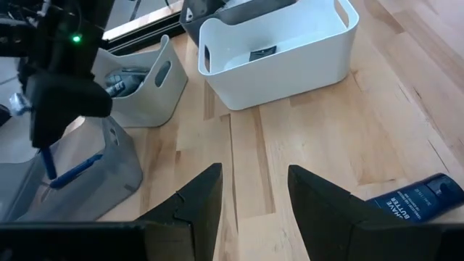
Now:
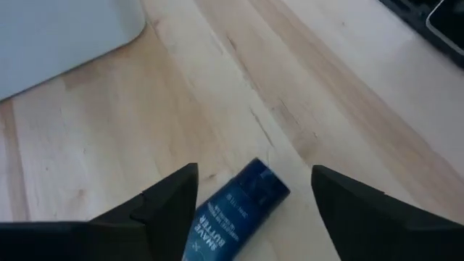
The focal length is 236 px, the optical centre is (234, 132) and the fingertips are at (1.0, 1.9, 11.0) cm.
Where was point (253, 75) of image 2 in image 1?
[436, 120]
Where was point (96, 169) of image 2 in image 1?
[309, 157]
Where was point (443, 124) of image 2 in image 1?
out of view
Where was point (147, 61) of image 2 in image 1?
[347, 97]
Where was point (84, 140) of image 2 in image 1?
[302, 138]
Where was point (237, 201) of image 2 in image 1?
[424, 194]
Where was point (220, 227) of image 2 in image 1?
[407, 206]
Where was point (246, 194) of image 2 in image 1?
[431, 192]
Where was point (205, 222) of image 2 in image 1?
[396, 201]
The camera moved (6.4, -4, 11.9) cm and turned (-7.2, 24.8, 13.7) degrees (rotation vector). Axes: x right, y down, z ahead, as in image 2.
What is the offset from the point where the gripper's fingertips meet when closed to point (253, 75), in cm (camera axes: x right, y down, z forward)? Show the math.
In image 1: (436, 120)
Lens distortion: too large to triangulate
Estimated depth: about 18.5 cm
Right of the camera = (x - centre x) * depth / focal length = (253 - 234) * 18.5 / 236 = 1.5 cm
Down from the camera = (y - centre y) * depth / focal length = (75 - 132) * 18.5 / 236 = -4.5 cm
Offset = (right, down, depth) - fingertips = (1.5, -4.5, 18.5) - (1.0, 1.9, 11.0) = (0.5, -6.4, 7.5) cm
Between the fingers? no
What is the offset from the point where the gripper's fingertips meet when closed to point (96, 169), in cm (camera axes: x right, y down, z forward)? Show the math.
In image 1: (309, 157)
Lens distortion: small
Without the rotation = (309, 157) rotated by (7.2, -24.8, -13.7) degrees = (205, 121)
Parallax in x = 205 - 96 = 109 px
Pixels from centre = 205 - 234 = -29 px
Depth = (focal length * move right - pixels from centre * move ahead) / parallax = (236 * 6.4 - (-29) * 11.9) / 109 = (1510.4 - (-345.1)) / 109 = 1855.5 / 109 = 17.0 cm
Right of the camera = (x - centre x) * depth / focal length = (96 - 234) * 17.0 / 236 = -9.9 cm
Down from the camera = (y - centre y) * depth / focal length = (169 - 132) * 17.0 / 236 = 2.7 cm
Offset = (right, down, depth) - fingertips = (-9.9, 2.7, 17.0) - (1.0, 1.9, 11.0) = (-10.9, 0.8, 6.0) cm
Between the fingers? no
